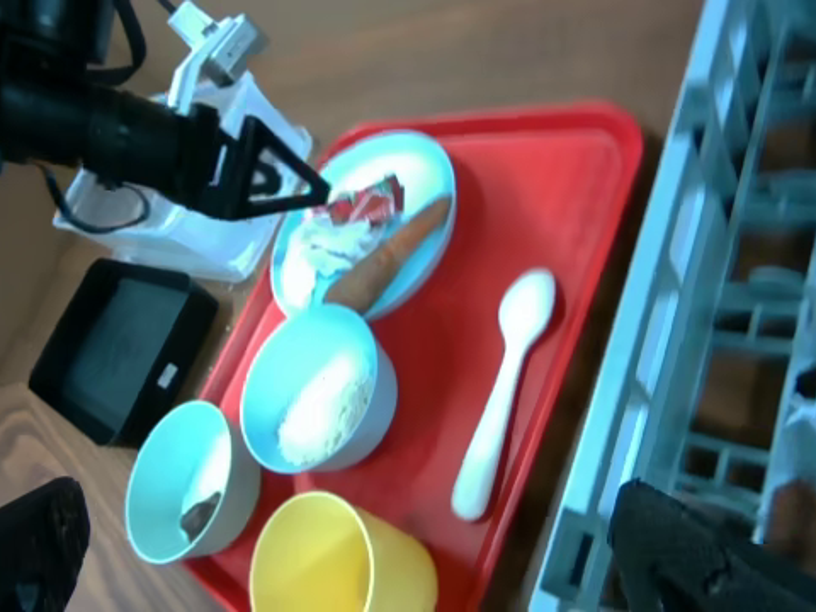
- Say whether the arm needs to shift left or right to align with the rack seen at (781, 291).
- Right.
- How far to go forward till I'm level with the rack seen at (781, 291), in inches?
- 6.3 inches.
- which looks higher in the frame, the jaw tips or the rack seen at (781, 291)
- The rack seen at (781, 291).
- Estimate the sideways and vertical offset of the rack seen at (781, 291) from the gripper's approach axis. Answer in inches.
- 7.8 inches right, then 1.1 inches down.
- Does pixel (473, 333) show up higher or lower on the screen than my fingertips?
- Higher.
